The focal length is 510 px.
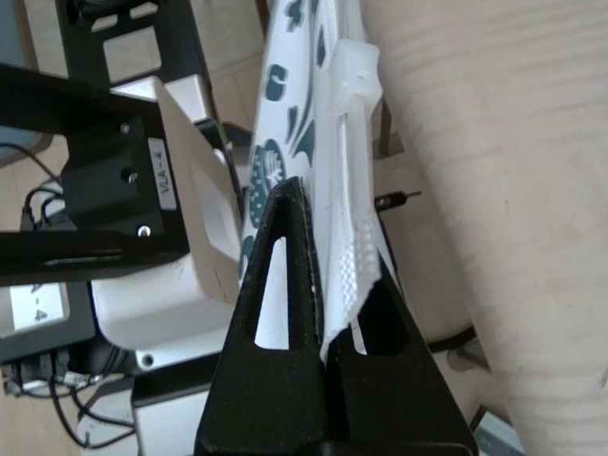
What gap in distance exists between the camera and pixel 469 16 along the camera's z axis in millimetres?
349

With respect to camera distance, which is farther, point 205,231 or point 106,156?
point 205,231

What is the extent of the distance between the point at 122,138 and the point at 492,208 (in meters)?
0.222

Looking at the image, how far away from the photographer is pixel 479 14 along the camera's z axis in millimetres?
348

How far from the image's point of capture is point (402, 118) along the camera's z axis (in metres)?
0.348

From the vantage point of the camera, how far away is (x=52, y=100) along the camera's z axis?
0.791 feet

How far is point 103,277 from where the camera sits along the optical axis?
26.0 cm

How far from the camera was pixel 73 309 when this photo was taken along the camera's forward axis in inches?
18.20

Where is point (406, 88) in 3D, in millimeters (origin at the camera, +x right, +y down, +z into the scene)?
(69, -95, 349)

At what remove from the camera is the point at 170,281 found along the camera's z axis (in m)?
0.267

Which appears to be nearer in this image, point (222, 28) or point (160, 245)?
point (160, 245)

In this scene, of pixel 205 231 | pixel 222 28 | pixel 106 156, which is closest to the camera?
pixel 106 156

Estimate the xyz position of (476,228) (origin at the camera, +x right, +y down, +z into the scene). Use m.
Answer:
(0.104, 0.000, 0.321)

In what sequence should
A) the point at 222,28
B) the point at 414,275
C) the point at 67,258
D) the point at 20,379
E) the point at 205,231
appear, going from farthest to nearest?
the point at 222,28 > the point at 414,275 > the point at 20,379 > the point at 205,231 > the point at 67,258

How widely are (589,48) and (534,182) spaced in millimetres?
96

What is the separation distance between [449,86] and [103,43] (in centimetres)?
40.0

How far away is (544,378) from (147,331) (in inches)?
8.83

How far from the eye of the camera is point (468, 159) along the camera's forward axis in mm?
331

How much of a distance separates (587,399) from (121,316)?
0.837ft

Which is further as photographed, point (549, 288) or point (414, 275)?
point (414, 275)

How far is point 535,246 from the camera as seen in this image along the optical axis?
0.312 m

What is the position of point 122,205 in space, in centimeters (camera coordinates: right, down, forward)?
(-9.4, -1.2, 25.6)

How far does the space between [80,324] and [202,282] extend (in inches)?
9.68
